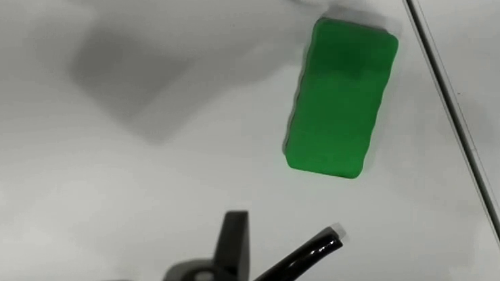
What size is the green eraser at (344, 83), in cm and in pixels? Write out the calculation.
Real size: about 10.1 cm
Edges: (323, 173), (358, 24)
Apparent size = sqrt((358 - 323)^2 + (173 - 24)^2) = 153 px
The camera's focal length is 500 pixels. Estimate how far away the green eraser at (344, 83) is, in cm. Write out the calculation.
Distance from the camera = focal length * real size / apparent size = 500 * 10.1 / 153 = 33.0 cm
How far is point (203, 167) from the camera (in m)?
0.365
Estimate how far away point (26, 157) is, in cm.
35.0
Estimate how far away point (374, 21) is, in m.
0.338
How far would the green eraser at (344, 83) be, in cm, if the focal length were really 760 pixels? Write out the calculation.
Distance from the camera = focal length * real size / apparent size = 760 * 10.1 / 153 = 50.2 cm
